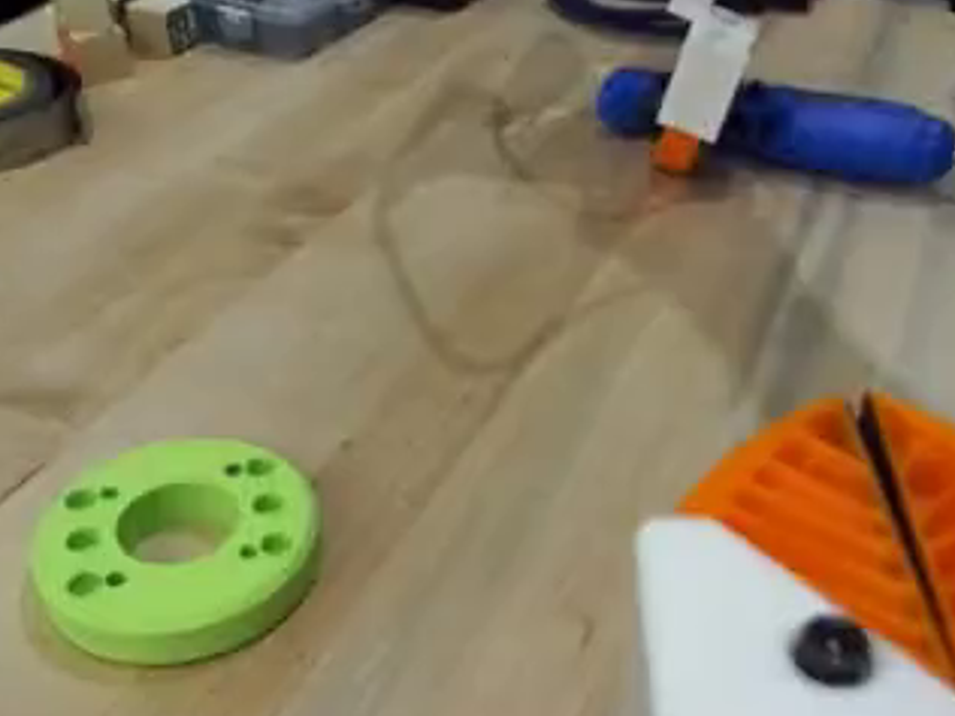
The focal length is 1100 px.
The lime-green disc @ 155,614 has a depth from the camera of 32.9 centimeters.
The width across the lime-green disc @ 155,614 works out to 8.6 centimeters.
